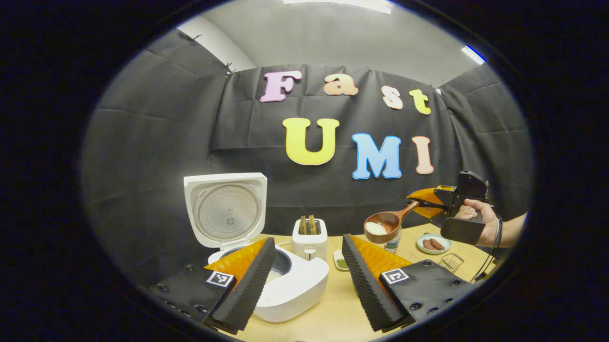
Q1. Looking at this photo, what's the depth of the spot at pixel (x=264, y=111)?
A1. 917 millimetres.

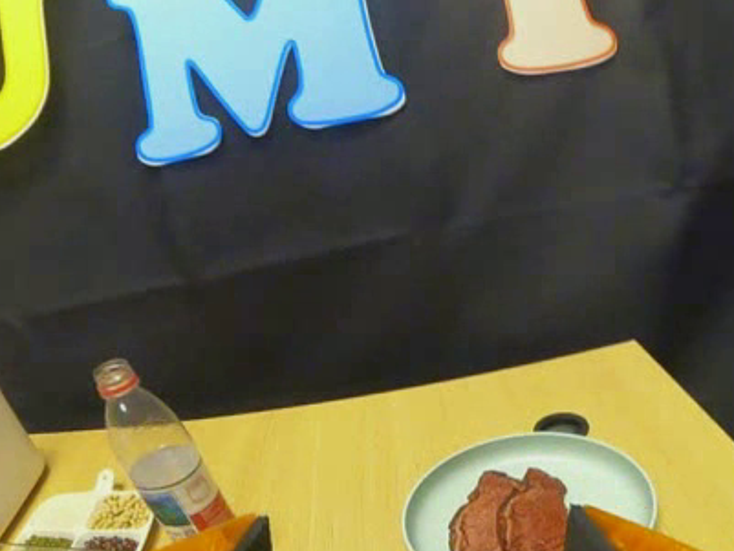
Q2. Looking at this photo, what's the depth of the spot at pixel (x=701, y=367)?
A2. 744 millimetres.

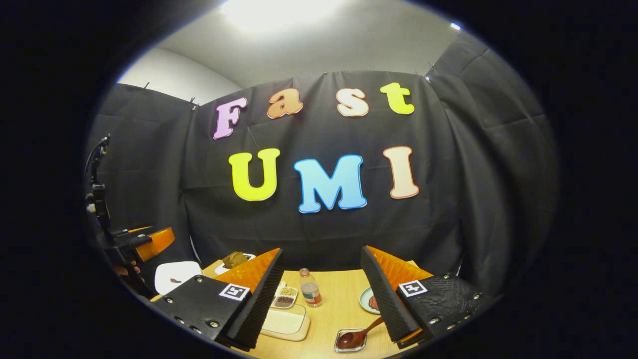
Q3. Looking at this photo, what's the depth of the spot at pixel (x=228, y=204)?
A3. 819 millimetres.

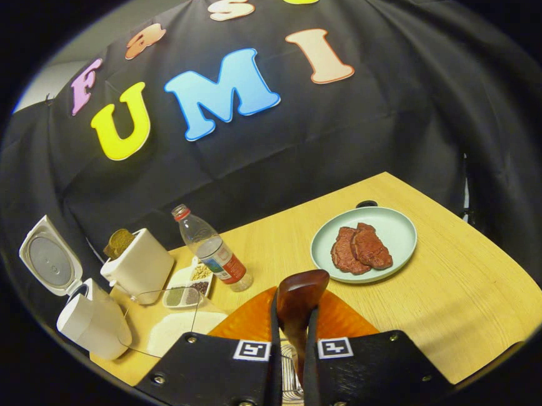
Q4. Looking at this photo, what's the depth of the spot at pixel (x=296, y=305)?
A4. 94 millimetres.

